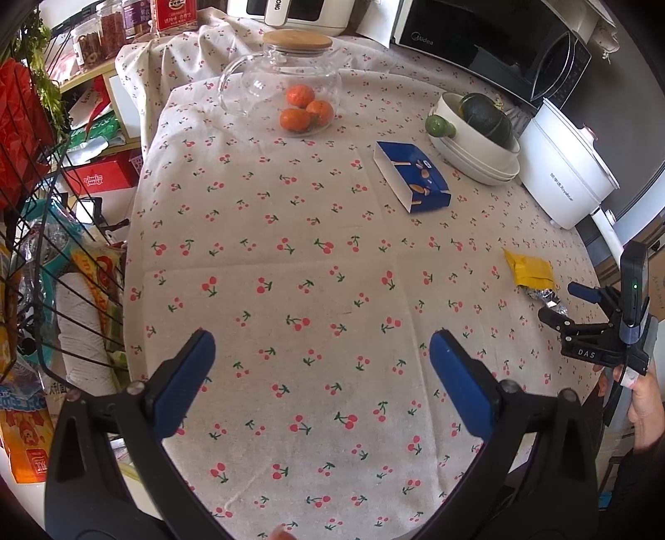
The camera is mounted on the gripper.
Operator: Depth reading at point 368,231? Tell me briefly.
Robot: Point 368,231 sits about 9.7in away.
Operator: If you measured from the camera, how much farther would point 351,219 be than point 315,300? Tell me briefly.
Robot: Around 1.7in, I think.
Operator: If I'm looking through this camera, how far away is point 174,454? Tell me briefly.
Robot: Maybe 5.0in.
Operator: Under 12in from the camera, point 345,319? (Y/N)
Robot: Y
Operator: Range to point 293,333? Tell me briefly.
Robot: About 7.5in.
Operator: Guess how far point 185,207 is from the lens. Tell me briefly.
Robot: The camera is 8.9in from point 185,207.
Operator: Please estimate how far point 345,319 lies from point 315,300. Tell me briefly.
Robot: About 1.1in apart.
